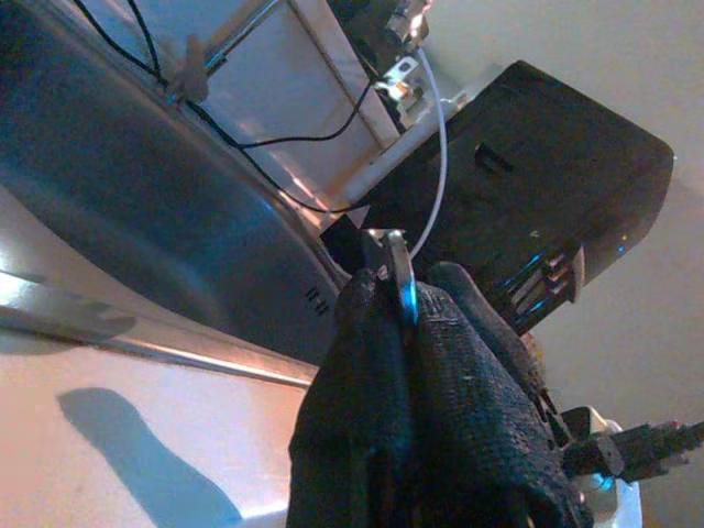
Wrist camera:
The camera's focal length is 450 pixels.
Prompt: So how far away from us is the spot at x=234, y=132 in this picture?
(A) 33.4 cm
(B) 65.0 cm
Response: B

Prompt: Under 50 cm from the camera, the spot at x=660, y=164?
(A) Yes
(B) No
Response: B

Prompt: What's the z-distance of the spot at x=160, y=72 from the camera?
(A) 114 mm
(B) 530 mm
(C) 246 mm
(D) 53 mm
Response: B

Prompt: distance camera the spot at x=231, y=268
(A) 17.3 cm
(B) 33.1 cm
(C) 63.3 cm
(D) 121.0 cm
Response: C

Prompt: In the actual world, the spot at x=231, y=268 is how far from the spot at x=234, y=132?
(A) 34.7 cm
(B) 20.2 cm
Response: B

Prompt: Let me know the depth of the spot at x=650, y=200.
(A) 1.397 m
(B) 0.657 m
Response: B

